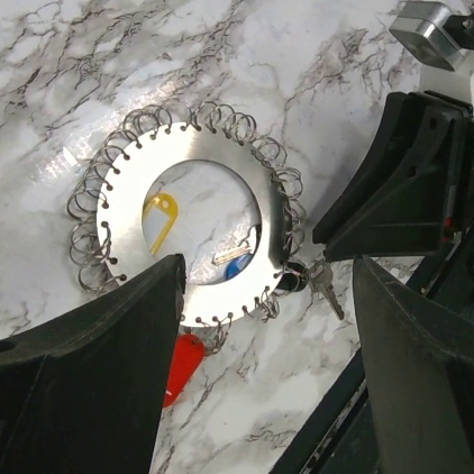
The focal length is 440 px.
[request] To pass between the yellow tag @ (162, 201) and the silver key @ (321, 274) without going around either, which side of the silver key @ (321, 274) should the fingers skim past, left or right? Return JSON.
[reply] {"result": "left"}
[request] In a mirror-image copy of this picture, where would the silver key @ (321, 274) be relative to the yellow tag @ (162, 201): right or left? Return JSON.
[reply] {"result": "left"}
